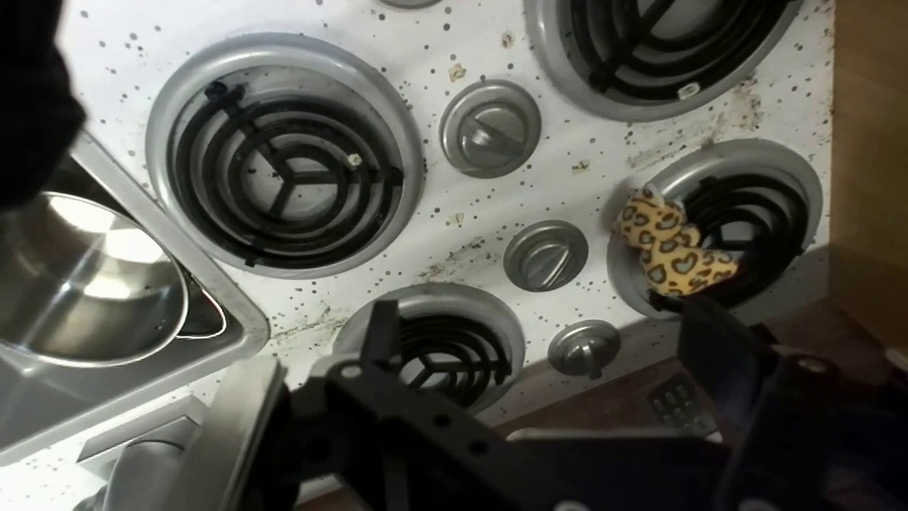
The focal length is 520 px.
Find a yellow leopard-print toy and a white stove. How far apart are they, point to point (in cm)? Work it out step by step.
Yellow leopard-print toy: pixel (670, 245), depth ≈ 27.5 cm
White stove: pixel (603, 148), depth ≈ 28.9 cm
Difference in the image plane ≈ 6.3 cm
Depth difference = 28.9 - 27.5 = 1.4 cm
Straight-line distance = √(difference in the image plane² + depth difference²) = √(6.3² + 1.4²) = 6.5 cm
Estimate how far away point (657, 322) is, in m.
0.381
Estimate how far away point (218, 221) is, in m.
0.275
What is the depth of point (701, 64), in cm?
24.4
